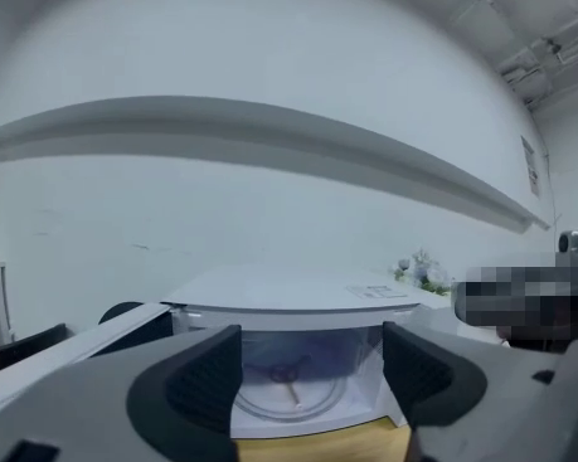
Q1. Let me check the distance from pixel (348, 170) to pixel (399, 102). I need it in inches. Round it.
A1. 15 inches or so.

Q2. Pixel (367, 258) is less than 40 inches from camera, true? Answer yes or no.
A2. Yes

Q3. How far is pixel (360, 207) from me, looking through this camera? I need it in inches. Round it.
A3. Pixel (360, 207) sits about 30 inches away.

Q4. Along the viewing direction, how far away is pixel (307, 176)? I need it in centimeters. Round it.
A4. It's 73 centimeters away.

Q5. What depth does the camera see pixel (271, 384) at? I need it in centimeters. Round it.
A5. That's 31 centimeters.

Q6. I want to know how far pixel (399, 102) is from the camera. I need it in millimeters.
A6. Pixel (399, 102) sits about 639 millimeters away.

